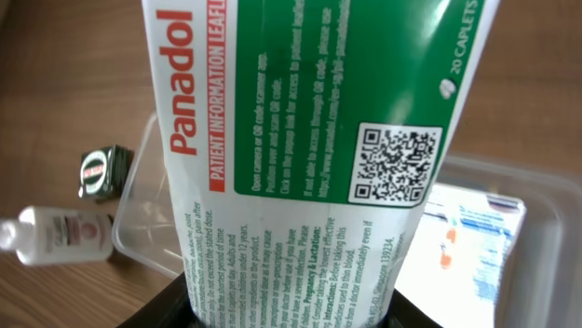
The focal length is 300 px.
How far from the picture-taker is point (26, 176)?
0.485m

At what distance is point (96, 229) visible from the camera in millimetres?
370

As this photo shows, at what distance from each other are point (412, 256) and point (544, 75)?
0.203 metres

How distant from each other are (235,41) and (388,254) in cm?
5.0

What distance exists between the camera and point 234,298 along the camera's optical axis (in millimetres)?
67

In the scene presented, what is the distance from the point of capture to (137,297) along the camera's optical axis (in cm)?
35.5

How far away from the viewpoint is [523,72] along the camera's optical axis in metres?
0.264

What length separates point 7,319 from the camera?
0.426 metres

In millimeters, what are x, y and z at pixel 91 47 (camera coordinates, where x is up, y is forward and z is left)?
(196, 500, 337)

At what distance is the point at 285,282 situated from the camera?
0.064 m

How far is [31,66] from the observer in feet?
1.827

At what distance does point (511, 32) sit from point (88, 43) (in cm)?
60.0

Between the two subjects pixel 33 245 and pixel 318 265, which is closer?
pixel 318 265

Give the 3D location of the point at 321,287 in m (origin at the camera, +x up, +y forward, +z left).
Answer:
(-0.026, 0.064, -0.006)

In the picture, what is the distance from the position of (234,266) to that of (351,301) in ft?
0.086

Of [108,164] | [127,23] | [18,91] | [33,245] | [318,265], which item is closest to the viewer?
[318,265]

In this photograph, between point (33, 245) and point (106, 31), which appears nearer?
point (33, 245)

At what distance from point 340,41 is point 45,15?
771 millimetres

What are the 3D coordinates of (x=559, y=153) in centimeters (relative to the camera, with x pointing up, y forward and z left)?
(0.9, 24.2, -21.4)

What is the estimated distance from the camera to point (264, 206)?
0.058 metres

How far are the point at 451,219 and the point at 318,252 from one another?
0.162 metres

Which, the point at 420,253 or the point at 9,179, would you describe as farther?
the point at 9,179

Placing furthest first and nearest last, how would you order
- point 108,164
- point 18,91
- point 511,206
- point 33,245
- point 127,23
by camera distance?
point 18,91, point 127,23, point 108,164, point 33,245, point 511,206
